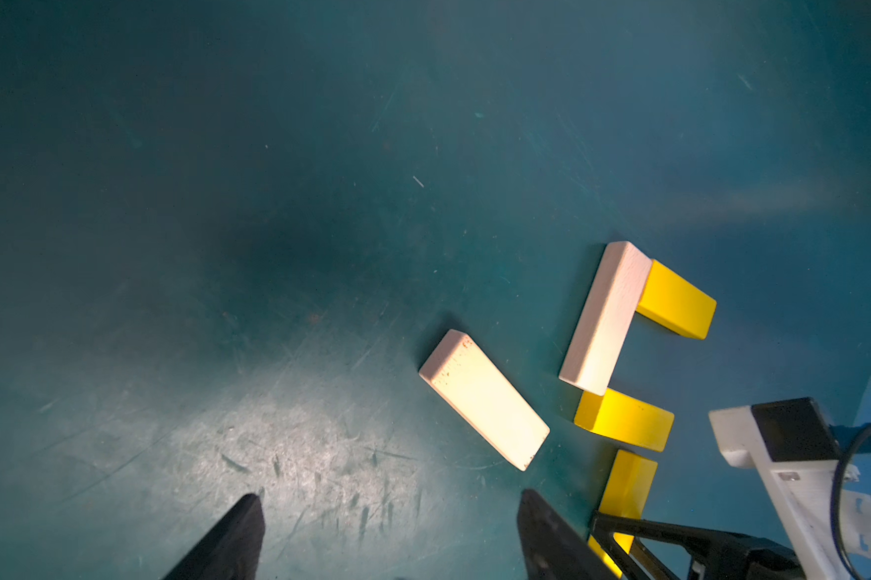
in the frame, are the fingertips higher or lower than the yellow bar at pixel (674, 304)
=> lower
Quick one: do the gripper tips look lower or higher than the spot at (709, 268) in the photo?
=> lower
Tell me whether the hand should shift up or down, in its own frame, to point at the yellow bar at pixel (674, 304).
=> down
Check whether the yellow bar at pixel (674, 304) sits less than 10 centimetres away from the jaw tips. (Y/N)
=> N
